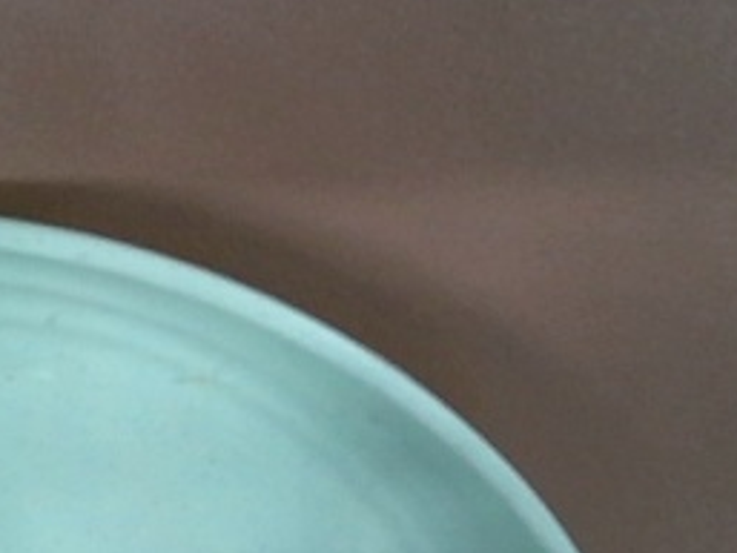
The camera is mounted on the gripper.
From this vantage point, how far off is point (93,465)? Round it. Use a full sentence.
The z-distance from the camera to point (93,465) is 14 cm.
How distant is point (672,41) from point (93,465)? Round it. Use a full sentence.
The vector from point (93,465) to point (672,41) has a length of 9 cm.
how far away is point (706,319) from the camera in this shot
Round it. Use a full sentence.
Point (706,319) appears at a camera distance of 16 cm.
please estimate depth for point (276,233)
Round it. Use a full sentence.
From where the picture was taken, point (276,233) is about 14 cm away.
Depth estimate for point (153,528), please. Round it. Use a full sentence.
Point (153,528) sits 15 cm from the camera.
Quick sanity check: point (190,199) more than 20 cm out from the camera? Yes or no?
No
